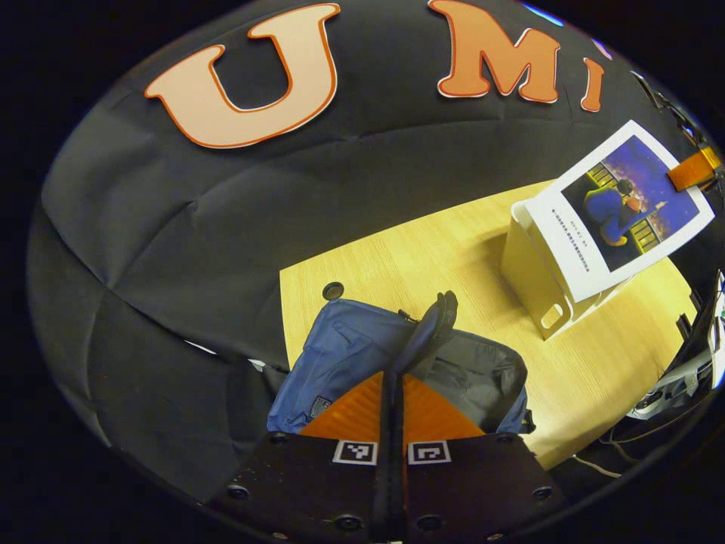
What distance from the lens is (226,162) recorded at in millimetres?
367

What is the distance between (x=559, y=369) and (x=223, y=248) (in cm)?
80.2

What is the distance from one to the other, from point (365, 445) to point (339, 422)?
0.073 ft

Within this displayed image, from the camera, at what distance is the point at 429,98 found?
331mm

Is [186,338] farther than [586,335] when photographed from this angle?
Yes

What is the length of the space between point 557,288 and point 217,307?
781 millimetres

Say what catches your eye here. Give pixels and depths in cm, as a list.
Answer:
- blue fabric schoolbag (349, 347): 38.8 cm

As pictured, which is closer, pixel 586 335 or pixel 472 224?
pixel 586 335

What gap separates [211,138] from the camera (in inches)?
11.84

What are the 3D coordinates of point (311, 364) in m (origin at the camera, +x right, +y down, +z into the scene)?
(-0.088, 0.174, 0.371)

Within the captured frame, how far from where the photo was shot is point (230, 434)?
0.407 meters

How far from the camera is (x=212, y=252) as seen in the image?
501 mm

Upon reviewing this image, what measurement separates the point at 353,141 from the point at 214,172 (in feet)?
0.930

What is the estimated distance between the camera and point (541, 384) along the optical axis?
320mm

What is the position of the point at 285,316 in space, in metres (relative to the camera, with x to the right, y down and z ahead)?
(-0.205, 0.132, 0.604)

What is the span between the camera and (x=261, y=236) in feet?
1.850

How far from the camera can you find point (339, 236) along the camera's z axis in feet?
2.167

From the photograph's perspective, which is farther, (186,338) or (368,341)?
(186,338)
